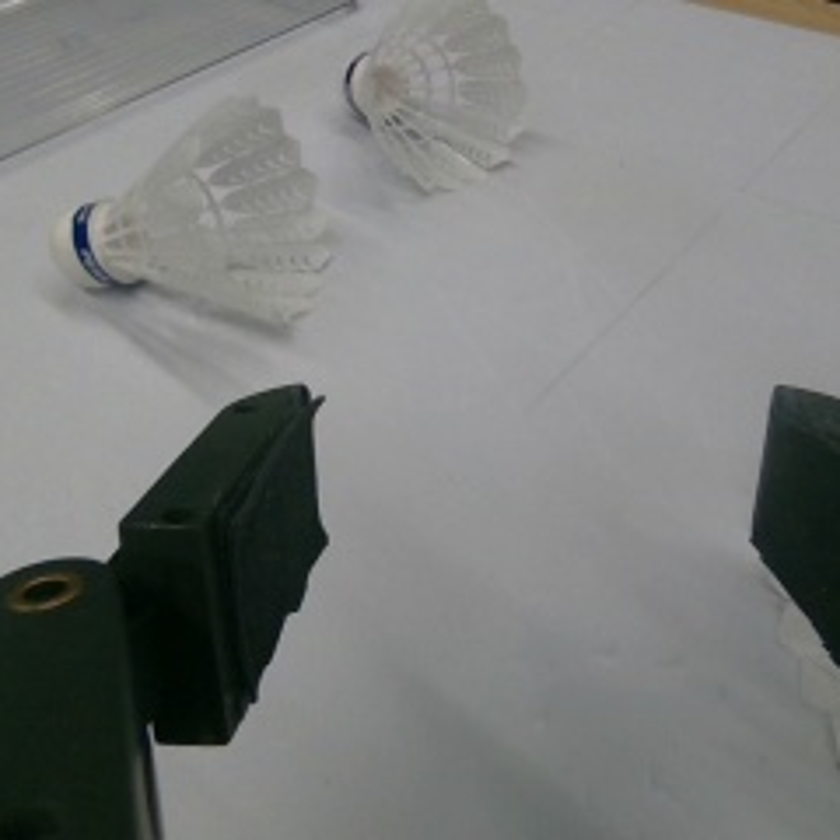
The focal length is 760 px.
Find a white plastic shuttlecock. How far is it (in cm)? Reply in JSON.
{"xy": [208, 232], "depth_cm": 21.9}
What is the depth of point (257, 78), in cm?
34.0
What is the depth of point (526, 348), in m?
0.218
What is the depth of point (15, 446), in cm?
19.8
